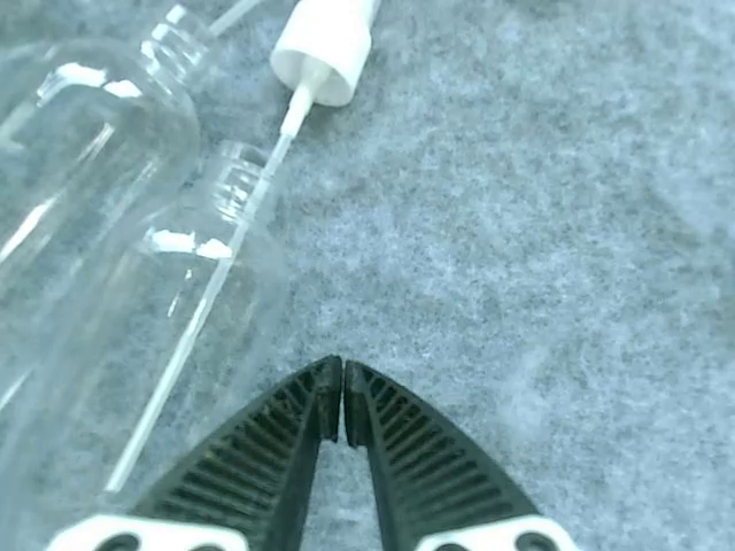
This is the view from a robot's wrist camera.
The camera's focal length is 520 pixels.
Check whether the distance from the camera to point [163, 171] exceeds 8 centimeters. yes
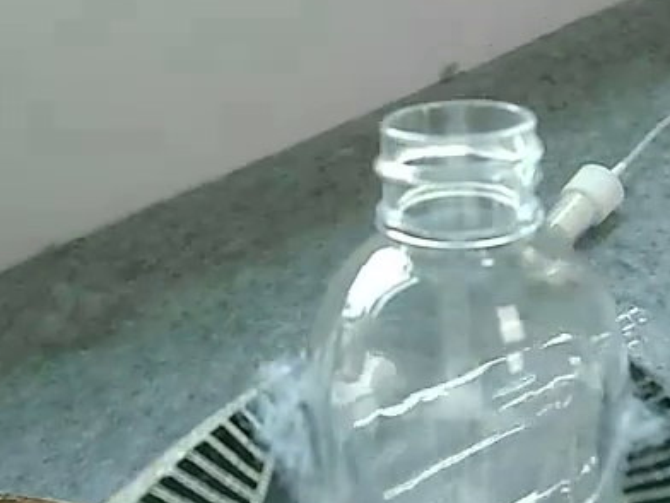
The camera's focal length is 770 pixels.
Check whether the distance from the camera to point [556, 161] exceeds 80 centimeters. no
